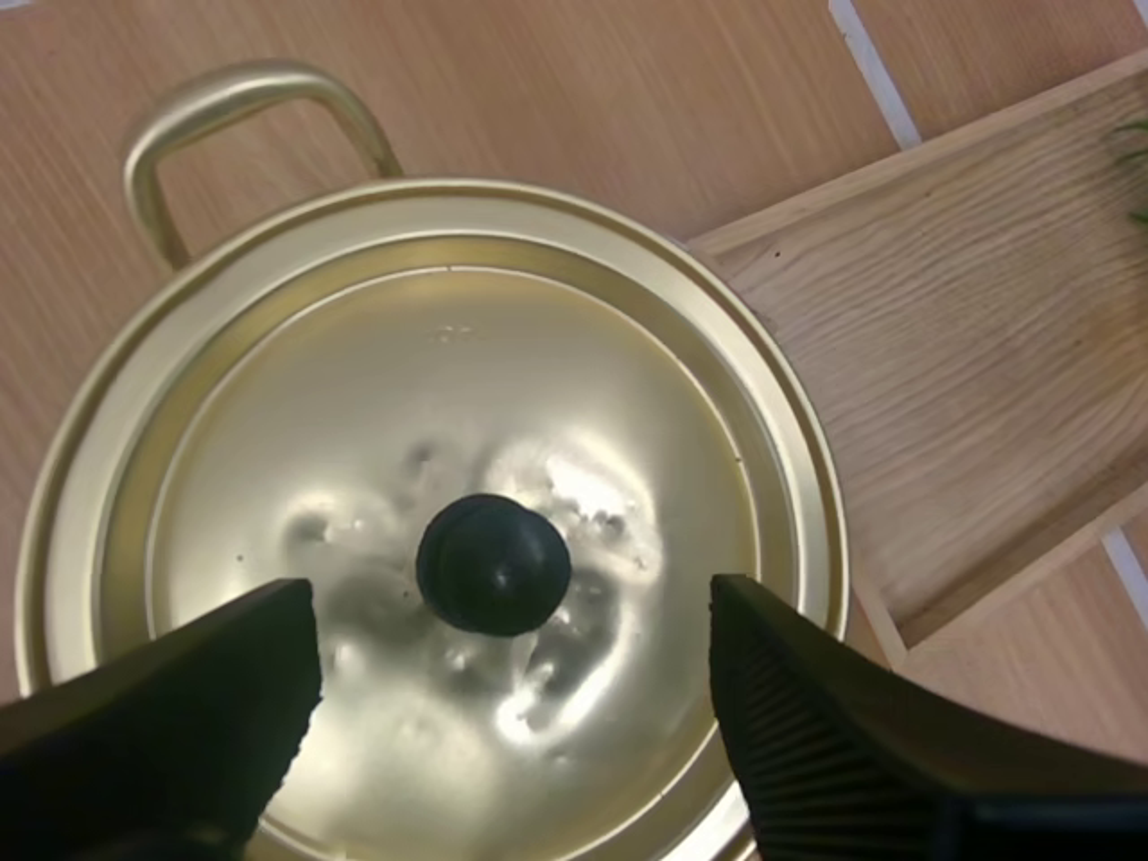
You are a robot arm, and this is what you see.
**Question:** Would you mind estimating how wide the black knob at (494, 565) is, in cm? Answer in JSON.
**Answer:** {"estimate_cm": 2.9}

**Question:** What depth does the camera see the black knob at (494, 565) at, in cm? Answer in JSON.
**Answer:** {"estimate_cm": 12.2}

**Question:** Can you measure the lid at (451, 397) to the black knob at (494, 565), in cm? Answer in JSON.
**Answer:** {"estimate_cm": 4.7}

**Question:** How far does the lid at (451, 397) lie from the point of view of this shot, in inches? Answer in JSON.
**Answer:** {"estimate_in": 6.1}

